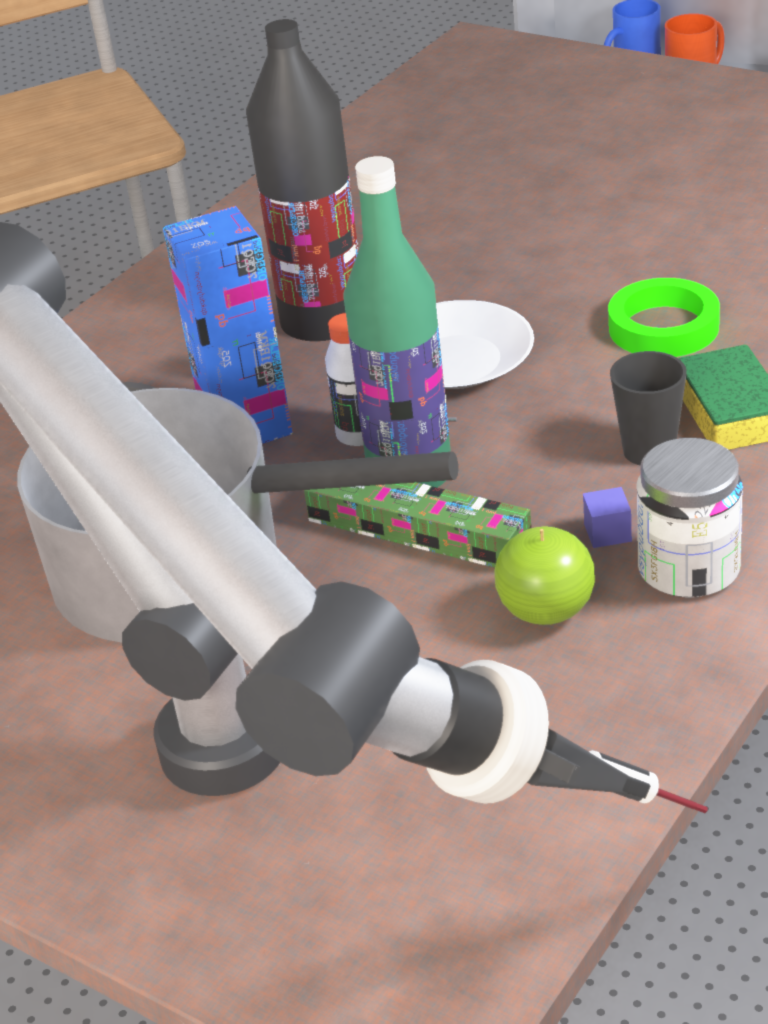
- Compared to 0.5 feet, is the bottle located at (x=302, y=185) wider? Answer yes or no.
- no
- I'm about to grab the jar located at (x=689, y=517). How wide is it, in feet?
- I'd put it at 0.3 feet.
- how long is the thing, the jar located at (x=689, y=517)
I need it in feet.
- 0.4 feet end to end.
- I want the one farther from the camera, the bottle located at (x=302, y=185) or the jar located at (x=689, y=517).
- It would be the bottle.
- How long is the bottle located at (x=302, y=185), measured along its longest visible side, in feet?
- 1.0 feet or so.
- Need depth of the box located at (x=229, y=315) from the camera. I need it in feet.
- It's roughly 5.1 feet from the lens.
